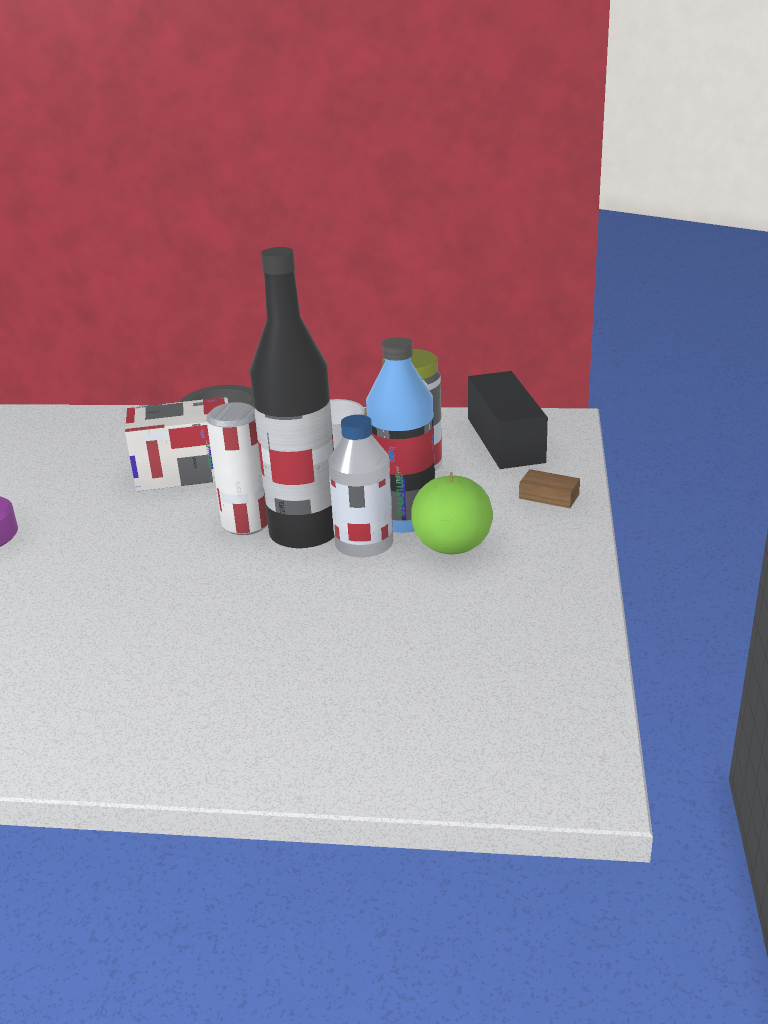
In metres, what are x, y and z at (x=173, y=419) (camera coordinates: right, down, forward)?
(-0.239, -0.105, 1.221)

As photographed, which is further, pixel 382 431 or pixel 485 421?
pixel 485 421

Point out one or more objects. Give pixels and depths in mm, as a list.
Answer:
- bottle (360, 491): 1057 mm

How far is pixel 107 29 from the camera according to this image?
60.73 inches

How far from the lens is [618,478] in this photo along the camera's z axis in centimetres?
252.1

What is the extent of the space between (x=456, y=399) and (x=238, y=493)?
730mm

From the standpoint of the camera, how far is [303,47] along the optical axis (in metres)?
1.524

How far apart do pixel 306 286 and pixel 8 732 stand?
994mm

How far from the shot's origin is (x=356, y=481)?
1.051 meters

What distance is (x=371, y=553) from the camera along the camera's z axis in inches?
43.10

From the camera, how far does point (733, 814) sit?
161.3 cm

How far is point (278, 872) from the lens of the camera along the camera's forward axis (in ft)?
5.113

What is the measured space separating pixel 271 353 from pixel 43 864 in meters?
0.966

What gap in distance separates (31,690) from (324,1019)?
0.679 m

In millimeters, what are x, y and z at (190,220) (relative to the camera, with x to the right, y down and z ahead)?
(-300, -452, 1671)

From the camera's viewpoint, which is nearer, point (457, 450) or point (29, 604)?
point (29, 604)

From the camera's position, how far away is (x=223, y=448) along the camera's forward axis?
1.089 meters

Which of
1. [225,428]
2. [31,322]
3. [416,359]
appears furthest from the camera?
[31,322]
